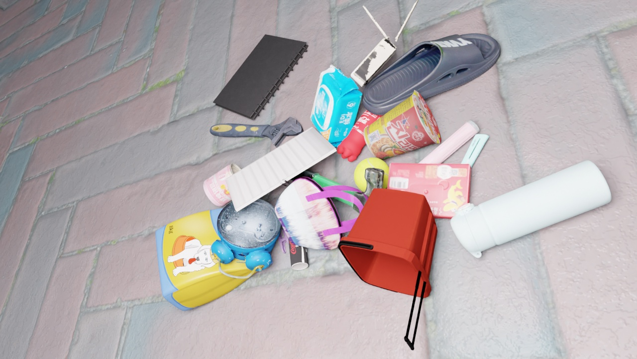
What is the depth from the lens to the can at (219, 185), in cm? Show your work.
Opposite edges: (205, 193), (240, 169)
Actual size across the line of sight: about 9.3 cm
Size in pixels = sqrt((240 - 205)^2 + (193 - 169)^2) = 42 px
Focal length: about 460 px
Depth = focal length * actual size / size in pixels = 460 * 9.3 / 42 = 101.9 cm
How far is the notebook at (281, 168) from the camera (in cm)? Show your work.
Opposite edges: (230, 196), (325, 139)
Actual size across the line of sight: about 21.5 cm
Size in pixels = sqrt((325 - 230)^2 + (196 - 139)^2) = 111 px
Depth = focal length * actual size / size in pixels = 460 * 21.5 / 111 = 89.1 cm
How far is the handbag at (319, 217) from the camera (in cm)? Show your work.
Opposite edges: (274, 208), (362, 208)
Actual size across the line of sight: about 14.8 cm
Size in pixels = 362 - 274 = 88 px
Depth = focal length * actual size / size in pixels = 460 * 14.8 / 88 = 77.4 cm
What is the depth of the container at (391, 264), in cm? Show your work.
Opposite edges: (423, 195), (408, 345)
Actual size across the line of sight: about 22.2 cm
Size in pixels = sqrt((423 - 408)^2 + (345 - 195)^2) = 151 px
Depth = focal length * actual size / size in pixels = 460 * 22.2 / 151 = 67.6 cm
